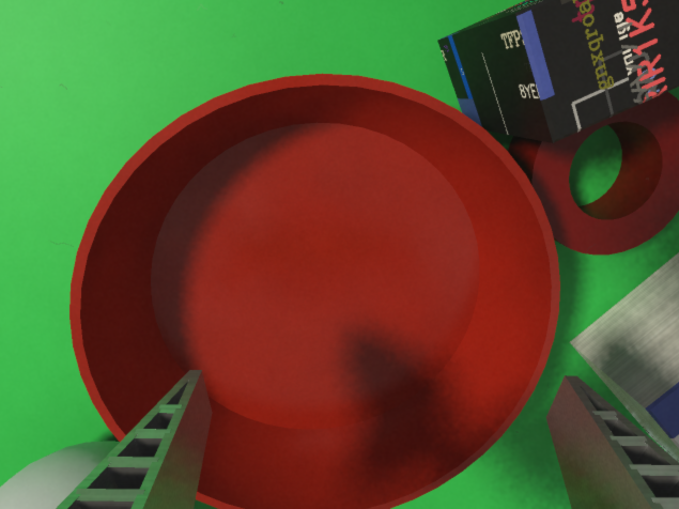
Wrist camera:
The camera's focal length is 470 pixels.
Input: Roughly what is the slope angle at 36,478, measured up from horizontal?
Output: 90°
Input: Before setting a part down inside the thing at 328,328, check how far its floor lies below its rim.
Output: 2.8 centimetres
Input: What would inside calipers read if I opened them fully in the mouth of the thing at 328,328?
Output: 13.6 centimetres
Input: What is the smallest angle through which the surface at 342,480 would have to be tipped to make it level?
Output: 70°
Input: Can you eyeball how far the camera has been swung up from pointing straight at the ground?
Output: 20°
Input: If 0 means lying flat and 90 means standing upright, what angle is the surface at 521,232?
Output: 71°
